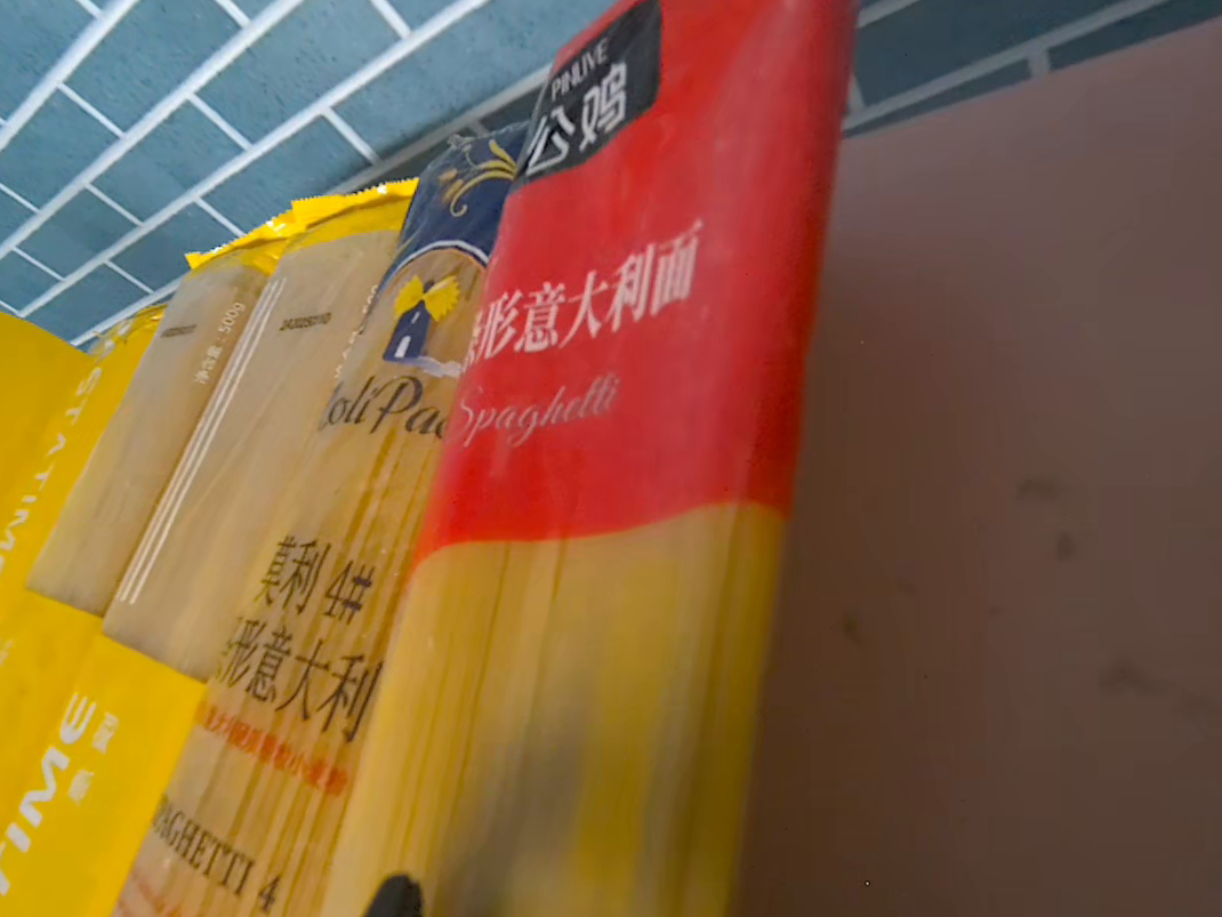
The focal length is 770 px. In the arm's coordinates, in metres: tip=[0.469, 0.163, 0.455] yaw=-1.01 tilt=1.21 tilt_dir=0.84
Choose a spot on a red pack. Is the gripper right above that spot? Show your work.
Red pack: pixel (602, 467)
Going straight down, the gripper lands at: (520, 908)
Offset right in the image ≈ 0.026 m
Offset up in the image ≈ 0.039 m
Image right, in the arm's axes = (cos(yaw), sin(yaw)) = (cos(-1.01), sin(-1.01)) = (0.532, -0.847)
Image up, in the arm's axes = (-sin(yaw), cos(yaw)) = (0.847, 0.532)
Move = offset right × image right + offset up × image up = 0.026 × (0.532, -0.847) + 0.039 × (0.847, 0.532) = (0.047, -0.001) m
Target = tip + move = (0.469, 0.163) + (0.047, -0.001) = (0.516, 0.162) m
Length of the move = √(0.047² + (-0.001)²) = 0.047 m
Lined up (within 0.02 m)? 0.047 ≥ 0.02, so no
